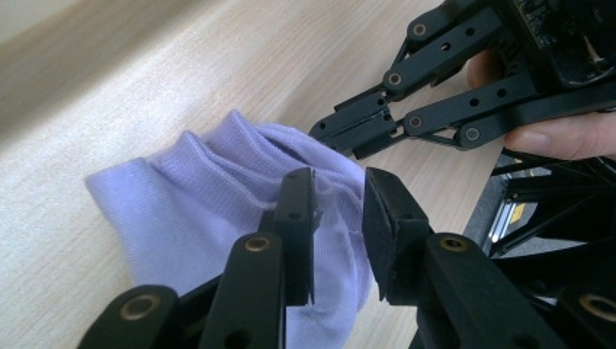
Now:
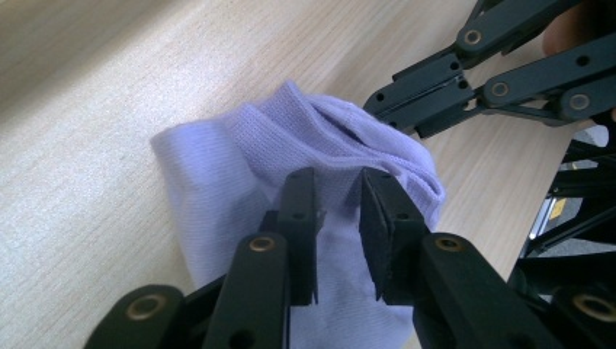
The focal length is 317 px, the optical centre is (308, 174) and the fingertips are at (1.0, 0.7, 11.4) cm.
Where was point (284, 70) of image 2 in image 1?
[242, 100]
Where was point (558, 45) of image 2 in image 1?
[476, 81]
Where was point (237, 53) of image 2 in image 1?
[201, 86]
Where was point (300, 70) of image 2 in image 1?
[256, 100]
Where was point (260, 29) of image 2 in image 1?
[222, 65]
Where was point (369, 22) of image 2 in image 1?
[319, 57]
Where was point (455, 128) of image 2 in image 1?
[393, 149]
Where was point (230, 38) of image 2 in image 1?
[194, 73]
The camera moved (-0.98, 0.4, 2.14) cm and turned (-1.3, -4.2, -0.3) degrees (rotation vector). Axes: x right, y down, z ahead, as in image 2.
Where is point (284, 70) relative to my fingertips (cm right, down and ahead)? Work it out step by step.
Same point in image 1: (242, 100)
Lens distortion: small
Without the rotation = (242, 100) rotated by (1.3, 4.2, 0.3) degrees = (266, 93)
Parallax in y = 93 - 70 = 23 px
Pixels from centre = 93 - 174 = -81 px
Depth = (focal length * move down - pixels from centre * move ahead) / parallax = (317 * 0.4 - (-81) * 2.14) / 23 = (126.8 - (-173.34)) / 23 = 300.14 / 23 = 13.0 cm
Right of the camera = (x - centre x) * depth / focal length = (284 - 308) * 13.0 / 317 = -1.0 cm
Down from the camera = (y - centre y) * depth / focal length = (70 - 174) * 13.0 / 317 = -4.3 cm
From the fingertips = (right, down, depth) - fingertips = (-1.0, -4.3, 13.0) - (1.0, 0.7, 11.4) = (-2.0, -5.0, 1.6) cm
Would closing now pinch that exact spot? no
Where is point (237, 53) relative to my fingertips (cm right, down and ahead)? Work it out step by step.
Same point in image 1: (201, 86)
Lens distortion: small
Without the rotation = (201, 86) rotated by (1.3, 4.2, 0.3) degrees = (226, 80)
Parallax in y = 80 - 53 = 27 px
Pixels from centre = 80 - 174 = -94 px
Depth = (focal length * move down - pixels from centre * move ahead) / parallax = (317 * 0.4 - (-94) * 2.14) / 27 = (126.8 - (-201.16)) / 27 = 327.96 / 27 = 12.1 cm
Right of the camera = (x - centre x) * depth / focal length = (237 - 308) * 12.1 / 317 = -2.7 cm
Down from the camera = (y - centre y) * depth / focal length = (53 - 174) * 12.1 / 317 = -4.6 cm
From the fingertips = (right, down, depth) - fingertips = (-2.7, -4.6, 12.1) - (1.0, 0.7, 11.4) = (-3.7, -5.3, 0.7) cm
Would closing now pinch that exact spot? no
